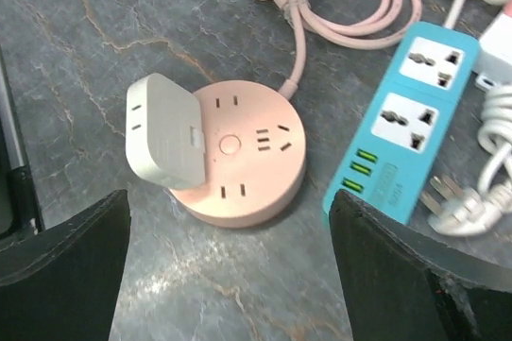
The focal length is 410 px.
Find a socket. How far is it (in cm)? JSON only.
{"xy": [382, 171], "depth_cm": 24.9}
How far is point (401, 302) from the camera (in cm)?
8.6
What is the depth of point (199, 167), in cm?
25.6
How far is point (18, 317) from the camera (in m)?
0.072
